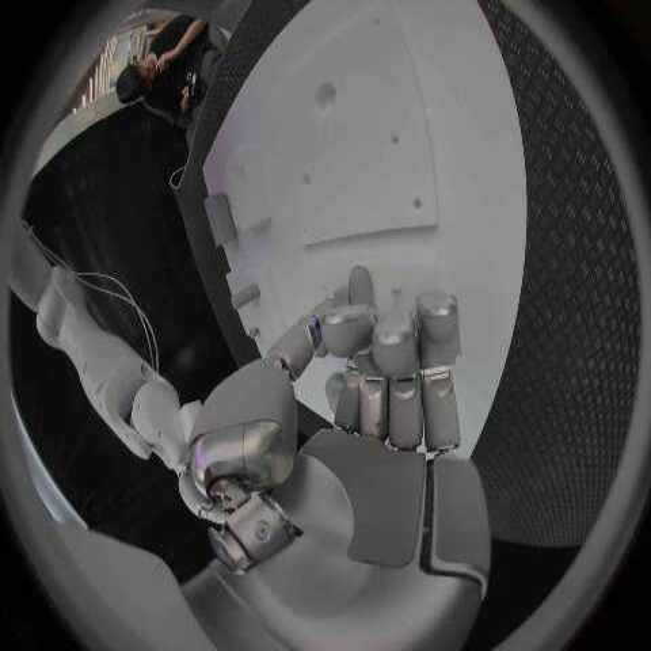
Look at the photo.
lens-to-board seen at column 407, row 136 distance ... 7.1 centimeters.
lens-to-pixel column 468, row 254 distance ... 8.2 centimeters.
lens-to-pixel column 263, row 219 distance ... 16.9 centimeters.
lens-to-pixel column 453, row 240 distance ... 8.5 centimeters.
lens-to-pixel column 254, row 254 distance ... 22.2 centimeters.
lens-to-pixel column 277, row 243 distance ... 18.2 centimeters.
